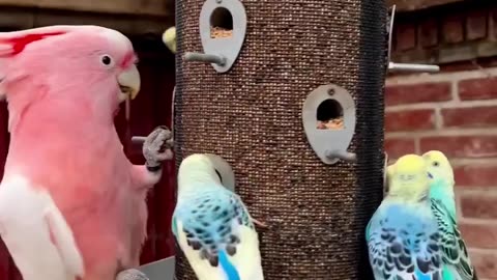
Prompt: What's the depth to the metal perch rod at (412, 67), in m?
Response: The camera sees the metal perch rod at (412, 67) at a depth of 1.045 metres.

